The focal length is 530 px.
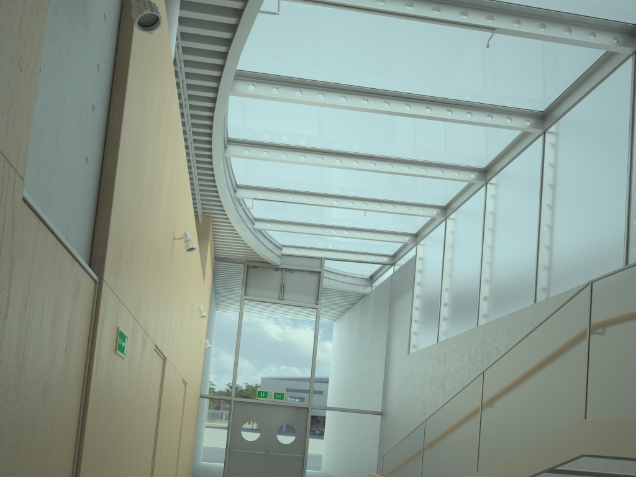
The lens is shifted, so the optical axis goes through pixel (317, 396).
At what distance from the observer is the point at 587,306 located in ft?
12.5

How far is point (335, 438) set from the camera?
13.7 metres

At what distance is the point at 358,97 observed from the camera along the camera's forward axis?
7076 millimetres

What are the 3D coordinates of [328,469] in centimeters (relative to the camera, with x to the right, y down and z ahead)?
(28, 188, 1361)

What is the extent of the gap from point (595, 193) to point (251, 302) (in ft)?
28.8

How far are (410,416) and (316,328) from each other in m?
3.65

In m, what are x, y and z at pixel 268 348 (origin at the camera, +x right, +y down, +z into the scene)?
(-1.27, -1.22, 13.53)

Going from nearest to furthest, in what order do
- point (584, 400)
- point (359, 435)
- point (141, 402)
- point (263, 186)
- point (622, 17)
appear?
point (584, 400), point (141, 402), point (622, 17), point (263, 186), point (359, 435)

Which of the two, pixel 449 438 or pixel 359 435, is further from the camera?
pixel 359 435

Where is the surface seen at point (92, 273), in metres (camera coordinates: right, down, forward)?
(-1.06, -0.58, 2.48)

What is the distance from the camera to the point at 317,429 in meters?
13.6

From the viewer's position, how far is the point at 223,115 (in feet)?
22.2

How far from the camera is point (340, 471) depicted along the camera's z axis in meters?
13.7

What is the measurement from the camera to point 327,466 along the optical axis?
13.6 m

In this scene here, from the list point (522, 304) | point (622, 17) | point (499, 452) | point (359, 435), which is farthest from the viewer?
point (359, 435)

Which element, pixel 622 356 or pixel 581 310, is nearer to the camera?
pixel 622 356

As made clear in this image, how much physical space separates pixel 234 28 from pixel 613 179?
445 cm

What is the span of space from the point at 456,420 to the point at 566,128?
14.4 ft

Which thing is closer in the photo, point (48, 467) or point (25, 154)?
point (25, 154)

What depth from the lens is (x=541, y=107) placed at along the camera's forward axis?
7.34 m

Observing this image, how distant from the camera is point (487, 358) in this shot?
8.47 metres

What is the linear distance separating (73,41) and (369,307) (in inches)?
482

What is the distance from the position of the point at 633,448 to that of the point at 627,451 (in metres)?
0.05
